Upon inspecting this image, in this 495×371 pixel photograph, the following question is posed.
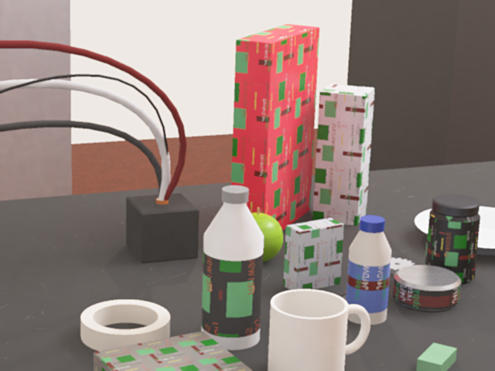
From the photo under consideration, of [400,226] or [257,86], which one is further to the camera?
[400,226]

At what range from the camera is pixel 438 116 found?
9.687ft

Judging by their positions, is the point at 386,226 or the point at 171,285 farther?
the point at 386,226

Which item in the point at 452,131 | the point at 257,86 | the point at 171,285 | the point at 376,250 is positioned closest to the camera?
the point at 376,250

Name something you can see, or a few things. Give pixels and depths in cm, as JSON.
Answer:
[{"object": "box", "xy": [275, 120], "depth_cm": 162.2}]

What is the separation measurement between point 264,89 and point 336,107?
0.163 metres

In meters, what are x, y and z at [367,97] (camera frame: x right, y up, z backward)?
(0.181, 0.133, -1.706)

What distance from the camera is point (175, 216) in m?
1.551

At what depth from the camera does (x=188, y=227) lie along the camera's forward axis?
1.563 m

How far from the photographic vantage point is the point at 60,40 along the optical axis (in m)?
3.922

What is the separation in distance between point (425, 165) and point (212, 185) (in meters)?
1.222

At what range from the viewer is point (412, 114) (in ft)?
10.077

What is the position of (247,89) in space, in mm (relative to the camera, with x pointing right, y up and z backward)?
(-1, 136, -1599)

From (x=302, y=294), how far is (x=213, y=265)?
0.104 metres

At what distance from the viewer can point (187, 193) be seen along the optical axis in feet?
6.173

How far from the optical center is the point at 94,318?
132.6cm

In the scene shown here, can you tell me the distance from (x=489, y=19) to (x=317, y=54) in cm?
125.7

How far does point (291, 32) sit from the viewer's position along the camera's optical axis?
1672 millimetres
